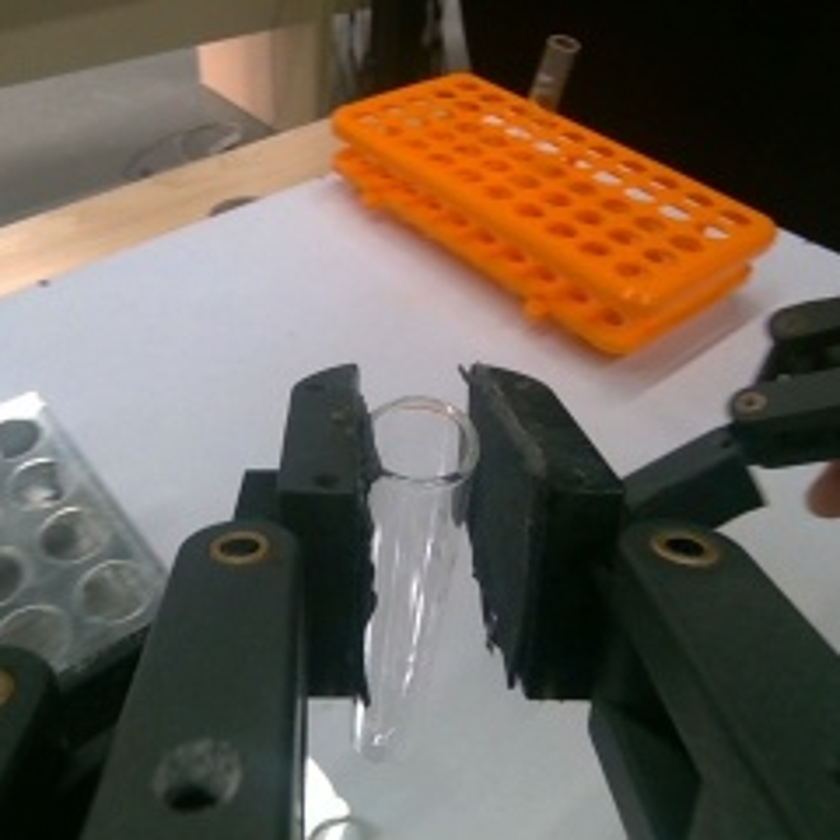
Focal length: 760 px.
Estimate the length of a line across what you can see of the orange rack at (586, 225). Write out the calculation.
Real span ≈ 24.7 cm
Edges: (340, 112), (716, 300)
Span in pixels = √((716 − 340)² + (300 − 112)²) = 420 px
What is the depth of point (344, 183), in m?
0.508
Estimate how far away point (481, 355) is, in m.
0.389
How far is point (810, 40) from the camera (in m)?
0.909
